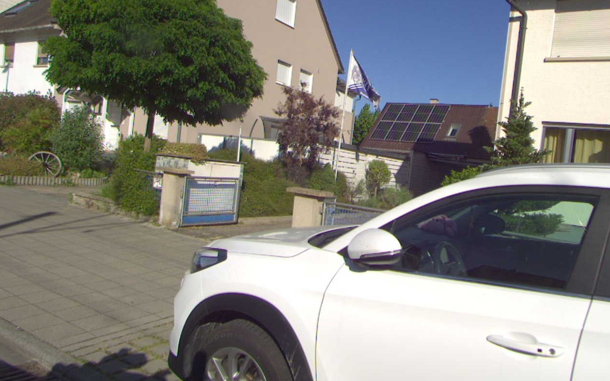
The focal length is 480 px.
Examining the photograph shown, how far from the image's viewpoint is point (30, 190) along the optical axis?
12.4m

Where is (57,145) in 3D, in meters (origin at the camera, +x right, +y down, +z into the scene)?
(-7.13, -1.26, 14.72)

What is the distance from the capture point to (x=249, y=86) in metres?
10.4

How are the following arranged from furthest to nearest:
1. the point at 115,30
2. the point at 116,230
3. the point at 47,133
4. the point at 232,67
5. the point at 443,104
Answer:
the point at 443,104, the point at 47,133, the point at 232,67, the point at 115,30, the point at 116,230

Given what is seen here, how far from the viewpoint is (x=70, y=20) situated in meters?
9.19

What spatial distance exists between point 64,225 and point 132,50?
10.5ft

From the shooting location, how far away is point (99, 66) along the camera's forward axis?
8.99m

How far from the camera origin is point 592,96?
32.1ft

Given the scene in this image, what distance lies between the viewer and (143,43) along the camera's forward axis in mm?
8928

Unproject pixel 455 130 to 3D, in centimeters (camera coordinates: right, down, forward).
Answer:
(977, -372, 3001)

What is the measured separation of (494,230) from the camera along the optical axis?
2.08 meters

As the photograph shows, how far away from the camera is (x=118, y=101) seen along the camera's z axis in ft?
33.2

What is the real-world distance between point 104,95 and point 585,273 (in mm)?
9585

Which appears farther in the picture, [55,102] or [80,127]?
[55,102]

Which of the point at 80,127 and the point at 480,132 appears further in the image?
the point at 480,132

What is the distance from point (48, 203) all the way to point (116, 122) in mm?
10335

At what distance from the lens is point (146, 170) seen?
31.5ft

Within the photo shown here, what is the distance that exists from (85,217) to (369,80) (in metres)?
8.42

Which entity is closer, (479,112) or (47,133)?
(47,133)

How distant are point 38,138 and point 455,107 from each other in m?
22.4

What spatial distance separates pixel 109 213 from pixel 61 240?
8.09ft

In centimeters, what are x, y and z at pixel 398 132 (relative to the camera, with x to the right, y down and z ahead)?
(579, -345, 2916)

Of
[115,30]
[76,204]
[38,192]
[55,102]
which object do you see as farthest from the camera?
[55,102]
